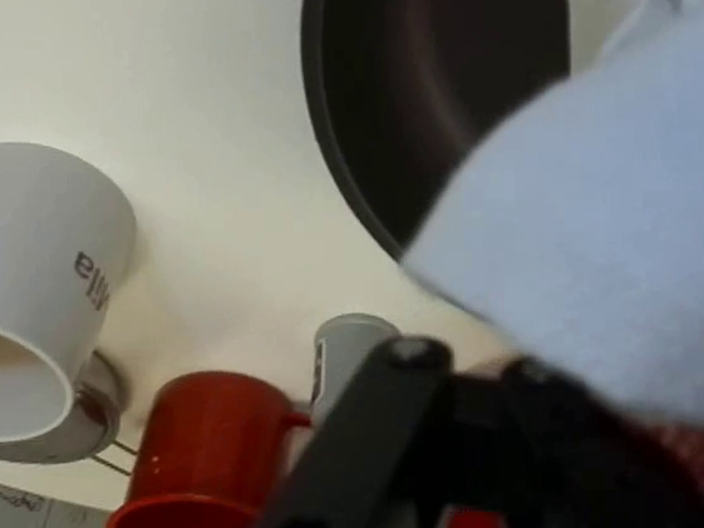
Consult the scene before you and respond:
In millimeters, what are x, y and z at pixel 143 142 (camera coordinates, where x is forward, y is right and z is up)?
(423, -88, 53)

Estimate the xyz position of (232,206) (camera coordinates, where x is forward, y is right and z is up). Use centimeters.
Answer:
(44.6, -5.4, 2.7)

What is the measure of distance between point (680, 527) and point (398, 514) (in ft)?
0.112

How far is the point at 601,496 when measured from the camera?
0.100 meters

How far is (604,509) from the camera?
97mm

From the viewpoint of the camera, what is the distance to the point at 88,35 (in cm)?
38.4

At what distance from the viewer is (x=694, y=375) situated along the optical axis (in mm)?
111

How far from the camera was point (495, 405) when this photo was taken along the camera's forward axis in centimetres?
13.2

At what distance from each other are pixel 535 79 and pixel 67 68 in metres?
0.189

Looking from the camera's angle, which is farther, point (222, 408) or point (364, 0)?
point (222, 408)

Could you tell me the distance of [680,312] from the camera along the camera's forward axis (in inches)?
4.32

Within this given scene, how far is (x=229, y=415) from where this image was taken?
1.728ft

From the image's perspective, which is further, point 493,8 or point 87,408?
point 87,408

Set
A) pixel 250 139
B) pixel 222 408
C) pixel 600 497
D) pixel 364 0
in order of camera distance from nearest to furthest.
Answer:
pixel 600 497 < pixel 364 0 < pixel 250 139 < pixel 222 408

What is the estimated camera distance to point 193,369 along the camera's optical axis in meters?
0.543

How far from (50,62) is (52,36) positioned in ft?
0.042

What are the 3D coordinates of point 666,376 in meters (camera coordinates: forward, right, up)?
(0.112, 0.039, -0.014)

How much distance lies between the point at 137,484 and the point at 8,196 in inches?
7.28

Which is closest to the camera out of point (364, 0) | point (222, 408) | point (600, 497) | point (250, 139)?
point (600, 497)

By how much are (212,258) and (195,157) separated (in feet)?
0.214

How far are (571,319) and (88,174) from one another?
35.0 cm

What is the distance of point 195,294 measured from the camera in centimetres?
49.4

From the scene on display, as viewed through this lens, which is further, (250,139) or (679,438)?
(250,139)
